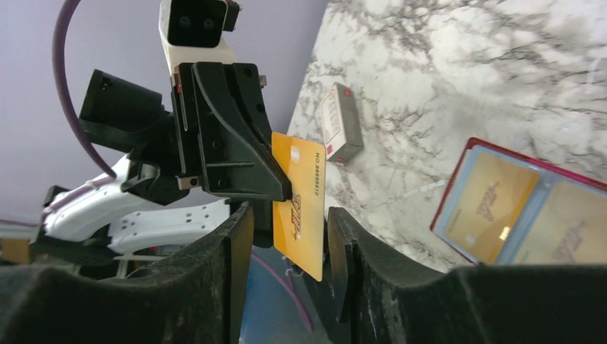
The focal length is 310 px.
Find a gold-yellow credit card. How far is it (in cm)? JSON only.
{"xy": [300, 155], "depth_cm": 18.3}
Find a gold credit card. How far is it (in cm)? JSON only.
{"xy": [565, 239], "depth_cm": 21.2}
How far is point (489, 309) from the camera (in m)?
0.03
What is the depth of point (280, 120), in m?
0.78
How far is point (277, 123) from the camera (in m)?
0.78
